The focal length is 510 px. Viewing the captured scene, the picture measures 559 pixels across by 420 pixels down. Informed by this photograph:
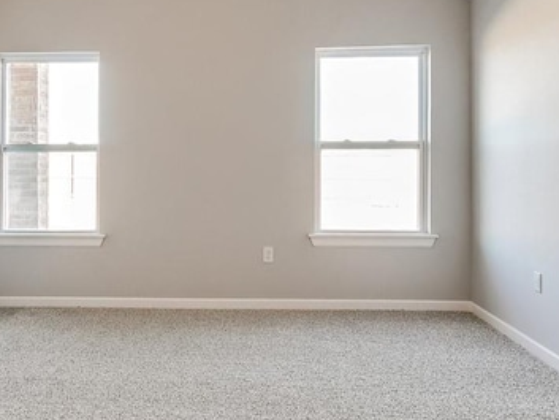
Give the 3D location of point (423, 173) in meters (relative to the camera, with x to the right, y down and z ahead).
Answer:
(1.02, -0.28, 3.92)

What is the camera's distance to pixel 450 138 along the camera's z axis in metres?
3.85

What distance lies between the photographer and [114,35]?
350 centimetres

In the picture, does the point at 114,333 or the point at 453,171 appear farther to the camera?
the point at 453,171

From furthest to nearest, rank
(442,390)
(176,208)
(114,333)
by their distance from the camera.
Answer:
(176,208)
(114,333)
(442,390)

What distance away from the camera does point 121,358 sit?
108 inches

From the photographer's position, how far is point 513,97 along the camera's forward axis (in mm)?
3242

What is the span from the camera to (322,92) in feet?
12.4

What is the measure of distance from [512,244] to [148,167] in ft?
7.81

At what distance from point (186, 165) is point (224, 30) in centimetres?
102

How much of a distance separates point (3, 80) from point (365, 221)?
9.48 ft

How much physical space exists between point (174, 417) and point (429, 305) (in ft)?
7.65

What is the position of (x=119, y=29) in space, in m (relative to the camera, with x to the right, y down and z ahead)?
(-1.17, -1.32, 3.51)

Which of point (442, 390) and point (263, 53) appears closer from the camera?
point (442, 390)

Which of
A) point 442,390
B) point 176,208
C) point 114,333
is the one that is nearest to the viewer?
point 442,390

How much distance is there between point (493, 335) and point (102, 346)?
2325mm

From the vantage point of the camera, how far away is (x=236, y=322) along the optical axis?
3.46m

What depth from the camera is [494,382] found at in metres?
2.72

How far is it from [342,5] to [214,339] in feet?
7.99

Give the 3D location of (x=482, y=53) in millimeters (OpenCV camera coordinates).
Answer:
(1349, -1076, 3621)

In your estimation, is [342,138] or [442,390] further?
[342,138]

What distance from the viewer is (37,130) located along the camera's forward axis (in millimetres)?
3621

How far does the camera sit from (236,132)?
12.0ft
